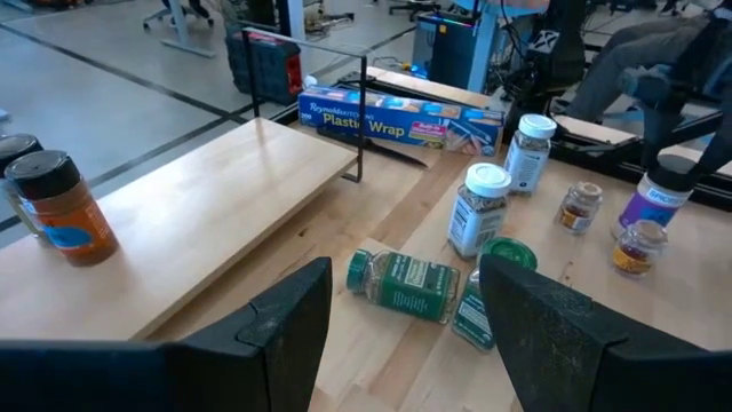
How far apart are the lid seen at (486, 177) and the white-lidded jar seen at (482, 200) in real space, point to point? (in inches) Round it.
Answer:
1 inch
The lid seen at (486, 177) less wide than 3 inches? (yes/no)
Answer:
Yes
How long is it, the white-lidded jar seen at (482, 200)? (in inches) Round it.
Answer:
4 inches
